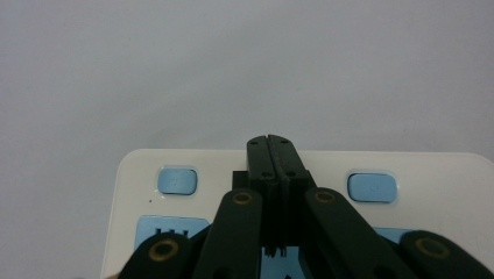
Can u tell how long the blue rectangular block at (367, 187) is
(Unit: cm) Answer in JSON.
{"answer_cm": 2.0}
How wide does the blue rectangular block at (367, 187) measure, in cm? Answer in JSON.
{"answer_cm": 1.2}
